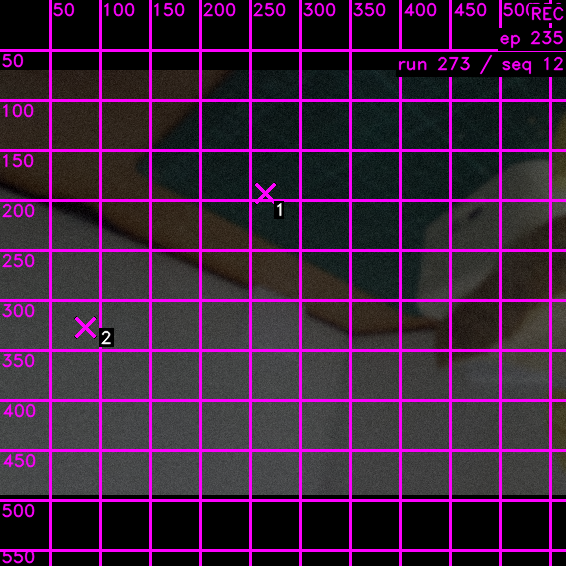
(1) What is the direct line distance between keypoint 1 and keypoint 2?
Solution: Taking depth into account, keypoint 1 and keypoint 2 are 21.6 cm apart.
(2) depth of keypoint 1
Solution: Relative to the camera, keypoint 1 sits at a depth of 32.8 cm.
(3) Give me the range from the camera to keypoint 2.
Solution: Keypoint 2 lies at roughly 42.5 cm from the camera.
